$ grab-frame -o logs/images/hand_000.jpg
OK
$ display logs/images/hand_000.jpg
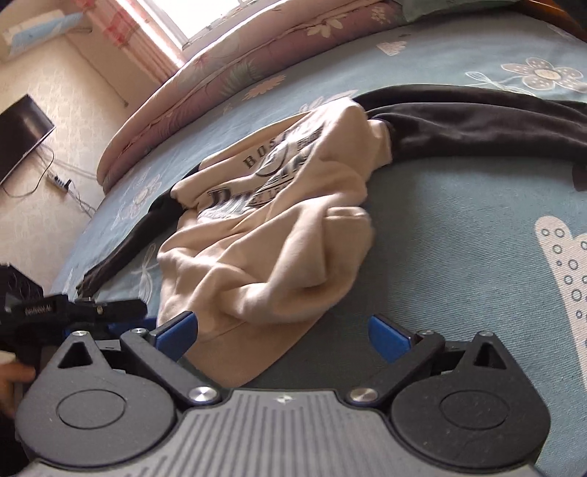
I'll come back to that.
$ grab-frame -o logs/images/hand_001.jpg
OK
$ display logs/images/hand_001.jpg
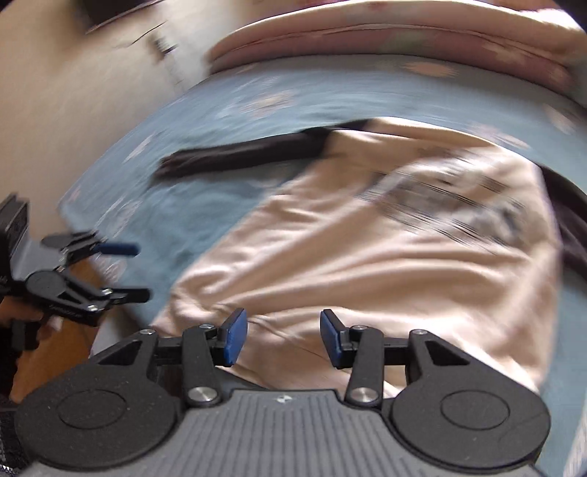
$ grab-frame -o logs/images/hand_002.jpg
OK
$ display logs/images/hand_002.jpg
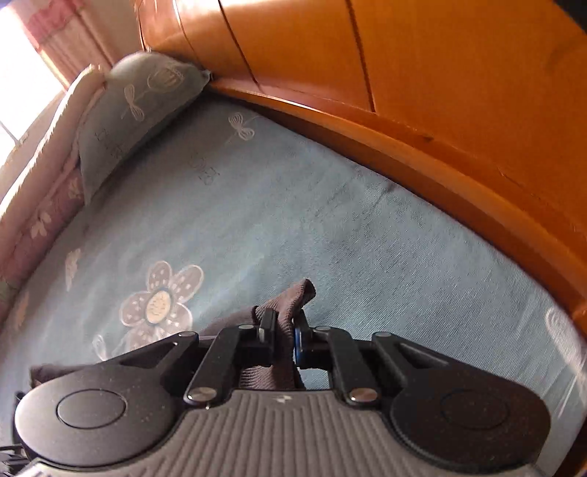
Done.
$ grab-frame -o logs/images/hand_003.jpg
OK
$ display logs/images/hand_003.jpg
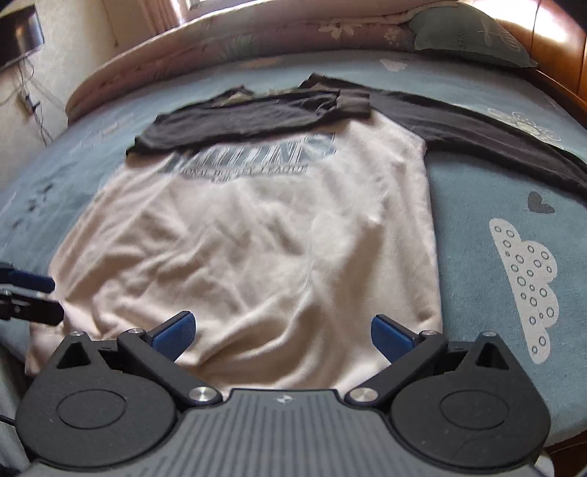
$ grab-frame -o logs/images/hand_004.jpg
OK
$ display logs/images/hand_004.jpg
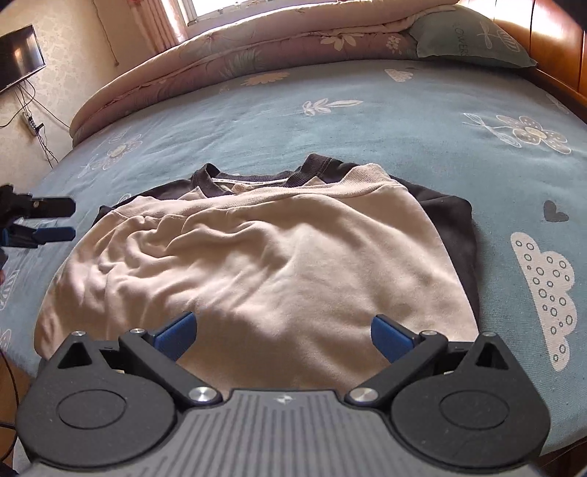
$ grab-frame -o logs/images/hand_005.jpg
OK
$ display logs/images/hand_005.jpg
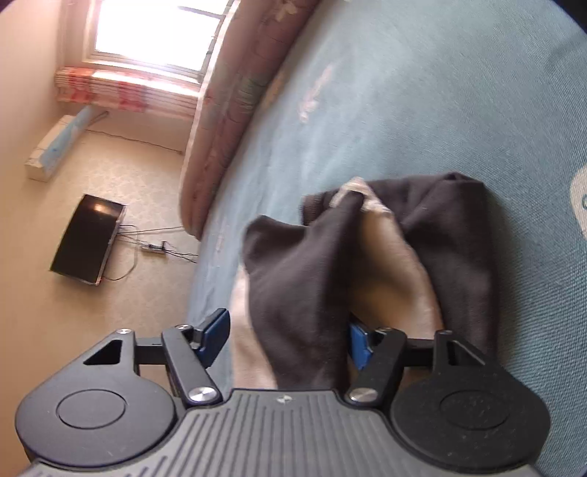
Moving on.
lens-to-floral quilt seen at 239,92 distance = 830 mm
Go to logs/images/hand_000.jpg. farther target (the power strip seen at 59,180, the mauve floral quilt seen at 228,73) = the power strip
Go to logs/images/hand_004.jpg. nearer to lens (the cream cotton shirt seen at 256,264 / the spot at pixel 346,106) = the cream cotton shirt seen at 256,264
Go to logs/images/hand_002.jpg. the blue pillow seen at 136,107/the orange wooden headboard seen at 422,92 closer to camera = the orange wooden headboard
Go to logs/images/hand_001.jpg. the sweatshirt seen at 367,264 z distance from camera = 288 mm
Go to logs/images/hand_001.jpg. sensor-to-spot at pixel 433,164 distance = 336 mm
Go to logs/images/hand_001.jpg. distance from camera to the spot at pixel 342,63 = 734 mm
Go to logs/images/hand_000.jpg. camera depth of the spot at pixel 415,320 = 163 mm
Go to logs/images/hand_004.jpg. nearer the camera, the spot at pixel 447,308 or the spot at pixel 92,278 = the spot at pixel 447,308
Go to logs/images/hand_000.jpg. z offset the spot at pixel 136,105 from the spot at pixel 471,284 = 2016 mm
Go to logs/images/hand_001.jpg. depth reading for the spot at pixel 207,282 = 331 mm
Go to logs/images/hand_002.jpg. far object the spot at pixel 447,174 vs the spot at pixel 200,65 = the spot at pixel 200,65
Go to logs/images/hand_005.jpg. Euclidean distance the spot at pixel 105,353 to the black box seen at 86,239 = 2137 mm
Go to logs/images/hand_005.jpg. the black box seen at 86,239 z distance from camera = 1659 mm
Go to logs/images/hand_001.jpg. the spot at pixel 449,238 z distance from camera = 266 mm
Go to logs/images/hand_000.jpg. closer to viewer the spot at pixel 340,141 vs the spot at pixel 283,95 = the spot at pixel 340,141
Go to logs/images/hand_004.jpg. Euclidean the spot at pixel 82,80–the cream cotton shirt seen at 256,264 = 2443 mm
